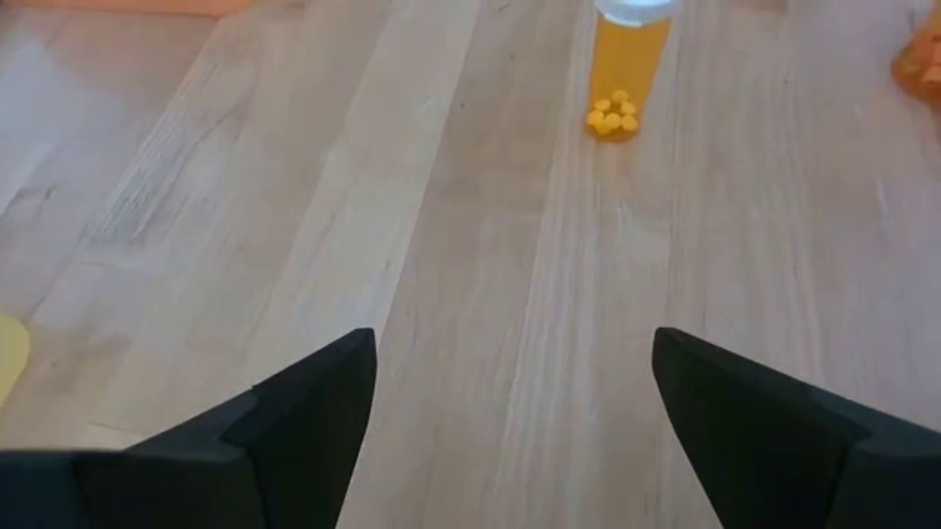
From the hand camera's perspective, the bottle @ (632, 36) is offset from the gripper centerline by 7.3 centimetres up.
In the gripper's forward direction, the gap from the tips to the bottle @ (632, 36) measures 6.6 centimetres.
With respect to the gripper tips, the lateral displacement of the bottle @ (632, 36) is 3.9 centimetres to the right.
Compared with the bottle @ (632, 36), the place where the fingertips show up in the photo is lower.
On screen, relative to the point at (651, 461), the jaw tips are higher.
